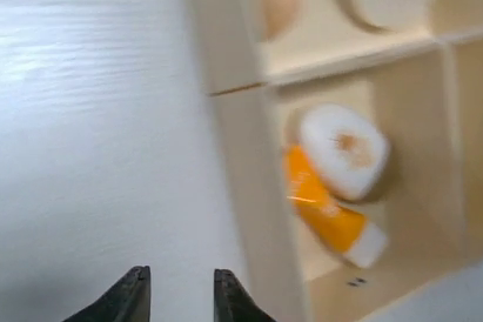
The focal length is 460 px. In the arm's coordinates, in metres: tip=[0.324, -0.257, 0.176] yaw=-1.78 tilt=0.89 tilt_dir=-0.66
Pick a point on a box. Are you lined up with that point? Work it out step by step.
Box: pixel (230, 139)
Going straight down, the gripper lands at: (72, 228)
Error right in the picture ≈ 0.102 m
Error up in the picture ≈ 0.056 m
Picture right, in the arm's axes = (cos(yaw), sin(yaw)) = (cos(-1.78), sin(-1.78)) = (-0.208, -0.978)
Picture up, in the arm's axes = (-sin(yaw), cos(yaw)) = (0.978, -0.208)
Move = error right * picture right + error up * picture up = 0.102 * (-0.208, -0.978) + 0.056 * (0.978, -0.208) = (0.034, -0.111) m
Target = tip + move = (0.324, -0.257) + (0.034, -0.111) = (0.358, -0.368) m
Length of the move = sqrt(0.034^2 + (-0.111)^2) = 0.116 m
Lined up (within 0.02 m)? 0.116 >= 0.02, so no
